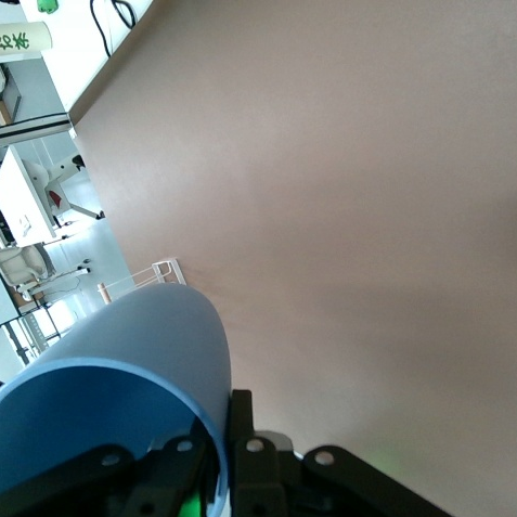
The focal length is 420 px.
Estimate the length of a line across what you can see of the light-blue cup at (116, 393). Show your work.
True span ~ 6.6 cm
Edge pixels: (6, 384), (228, 404)
Span in the image = sqrt((228 - 6)**2 + (404 - 384)**2) = 223 px
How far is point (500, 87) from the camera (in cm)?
34.9
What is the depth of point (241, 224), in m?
0.737
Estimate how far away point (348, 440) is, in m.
0.752
